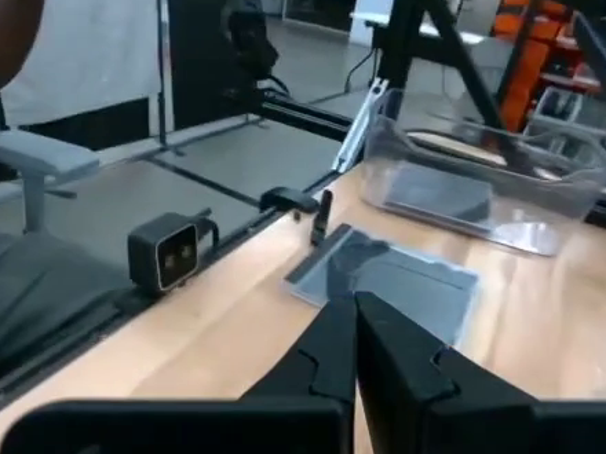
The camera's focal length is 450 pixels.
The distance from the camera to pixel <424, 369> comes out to 2.6 inches.
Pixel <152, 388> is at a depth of 10.4 inches.
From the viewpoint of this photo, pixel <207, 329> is 12.3 inches away.
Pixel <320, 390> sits 2.4 inches from the camera.
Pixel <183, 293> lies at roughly 13.4 inches from the camera.
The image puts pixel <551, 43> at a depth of 82.2 inches.
